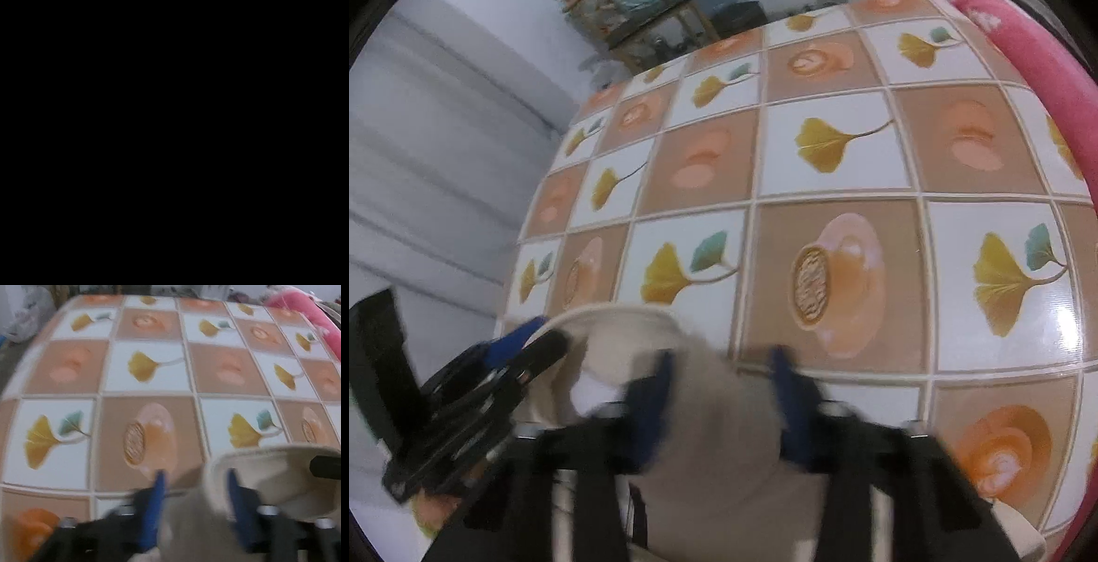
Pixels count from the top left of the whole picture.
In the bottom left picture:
Which of the spot at x=288, y=523 or the glossy checked cloth at x=148, y=377 is the shorter distance from the camera?
The spot at x=288, y=523.
Say which is more distant from the camera: the spot at x=30, y=414 or the spot at x=82, y=514.
The spot at x=30, y=414.
Next, the distance between the glossy checked cloth at x=148, y=377 and the cream-coloured garment at x=275, y=478.
~16.1 centimeters.
Between the spot at x=288, y=523 and the spot at x=30, y=414, how far is it?
~22.4 centimeters.
Let me know whether the cream-coloured garment at x=275, y=478 is farther from the camera than 9 centimeters. True or false?
True.
I'm wondering how far the spot at x=49, y=456 is from the spot at x=307, y=449.
~22.4 centimeters.
Determine whether the spot at x=137, y=305 is located at a distance greater than 68 centimeters from the camera. True or false?
False.
Quick one: depth of the spot at x=307, y=449?
~13.5 centimeters.
